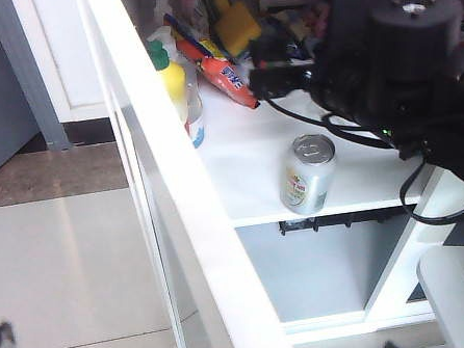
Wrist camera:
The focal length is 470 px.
Guess how far the yellow sponge at [235, 28] is from the lens. A rough figure will do. Write numbers in words.

Thirty-six inches

what is distance of the can to the camera
A rough figure will do. Write numbers in words.

Twenty-four inches

